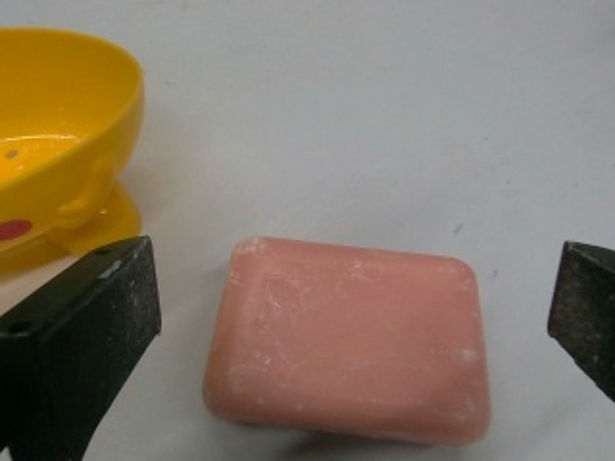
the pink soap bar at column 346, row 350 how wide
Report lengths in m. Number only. 0.051
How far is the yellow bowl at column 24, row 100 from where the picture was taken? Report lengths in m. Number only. 0.147
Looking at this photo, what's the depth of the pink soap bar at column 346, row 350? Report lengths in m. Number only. 0.110
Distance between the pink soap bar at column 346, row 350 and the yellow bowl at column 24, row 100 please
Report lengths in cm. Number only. 14.1
